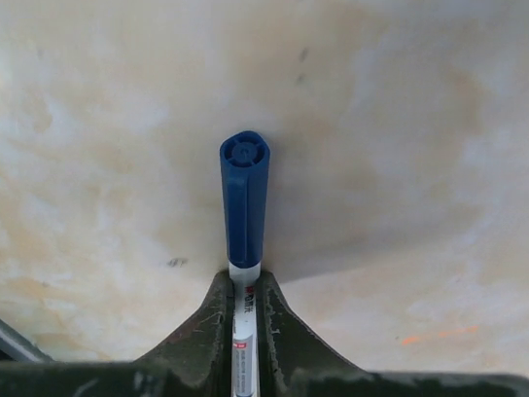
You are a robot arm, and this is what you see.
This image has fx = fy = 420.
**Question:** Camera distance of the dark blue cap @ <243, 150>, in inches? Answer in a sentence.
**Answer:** Seen from the camera, the dark blue cap @ <243, 150> lies at a depth of 4.1 in.

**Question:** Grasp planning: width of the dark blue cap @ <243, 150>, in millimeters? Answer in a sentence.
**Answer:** For the dark blue cap @ <243, 150>, the width is 11 mm.

